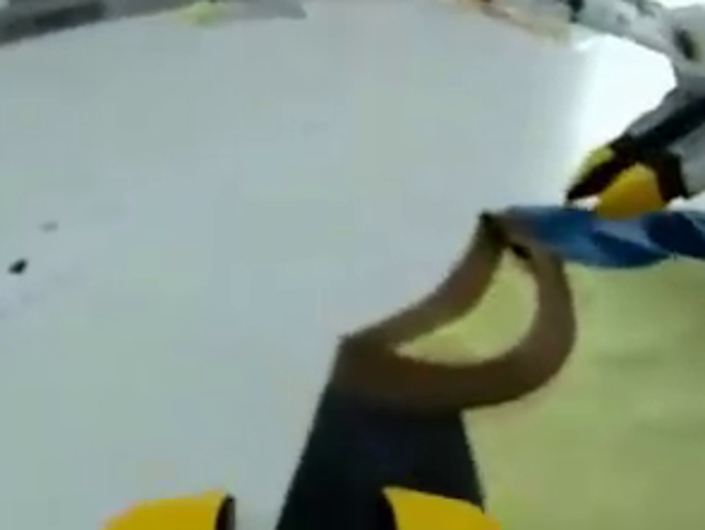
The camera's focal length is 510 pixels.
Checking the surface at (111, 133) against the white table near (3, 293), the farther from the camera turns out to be the surface at (111, 133).
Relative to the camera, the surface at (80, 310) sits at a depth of nineteen centimetres.
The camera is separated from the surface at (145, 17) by seventy-six centimetres.
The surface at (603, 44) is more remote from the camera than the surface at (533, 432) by one hundred twelve centimetres.
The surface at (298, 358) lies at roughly eighteen centimetres from the camera.
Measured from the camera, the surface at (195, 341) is eighteen centimetres away.
